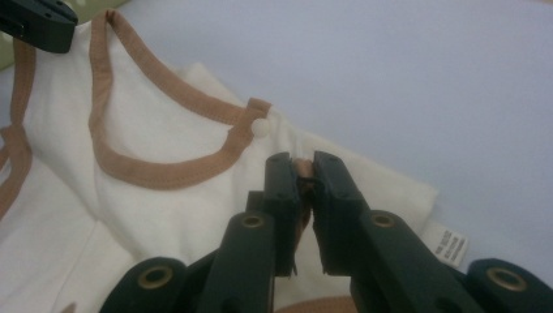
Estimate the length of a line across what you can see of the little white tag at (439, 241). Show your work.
True size ~ 2.3 cm
Edges: (423, 233), (464, 254)
Size in the image = sqrt((464 - 423)**2 + (254 - 233)**2) = 46 px
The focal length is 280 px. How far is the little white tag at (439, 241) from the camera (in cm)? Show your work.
Depth = focal length * true size / size in the image = 280 * 2.3 / 46 = 14.0 cm
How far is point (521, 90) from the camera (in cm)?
19.2
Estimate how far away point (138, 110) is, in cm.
19.0
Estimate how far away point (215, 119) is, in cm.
18.6
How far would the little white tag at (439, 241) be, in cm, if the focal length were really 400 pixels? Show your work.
Depth = focal length * true size / size in the image = 400 * 2.3 / 46 = 20.0 cm
